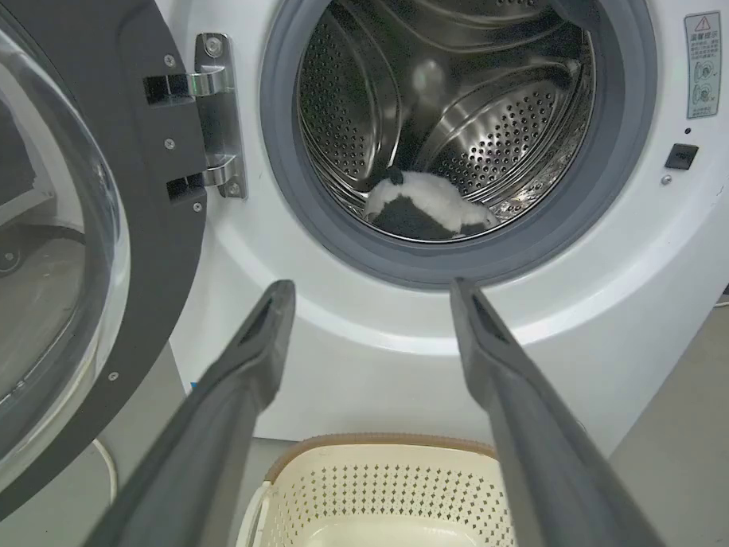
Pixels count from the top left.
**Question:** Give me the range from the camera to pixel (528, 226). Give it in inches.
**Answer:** 17

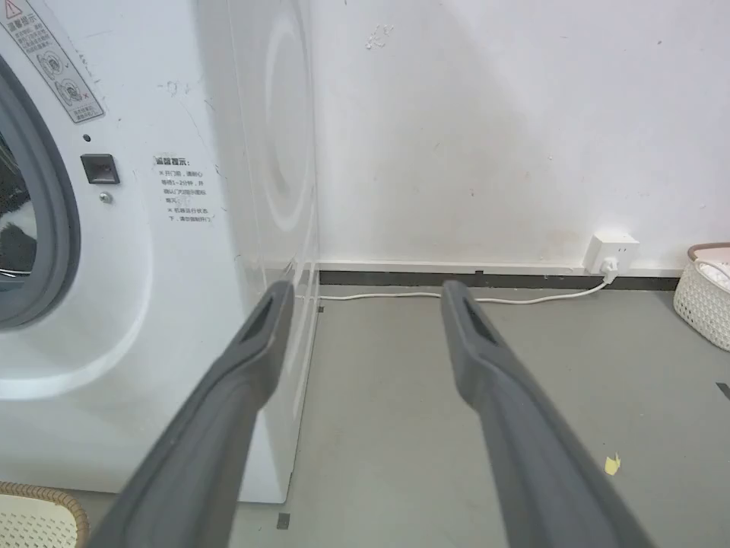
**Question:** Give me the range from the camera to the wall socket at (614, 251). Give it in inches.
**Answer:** 34

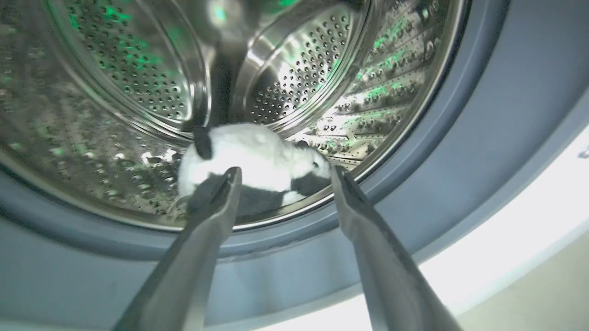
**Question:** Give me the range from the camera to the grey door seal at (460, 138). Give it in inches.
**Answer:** 6

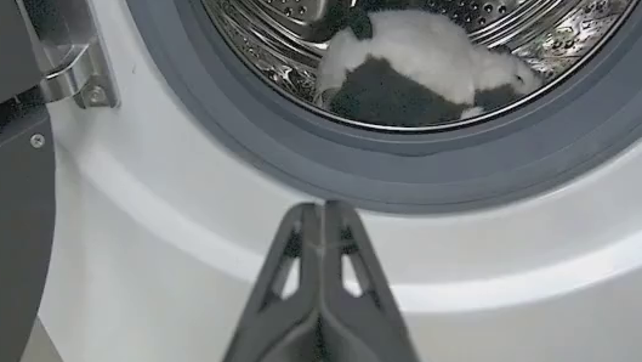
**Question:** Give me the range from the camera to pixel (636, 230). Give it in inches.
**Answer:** 16

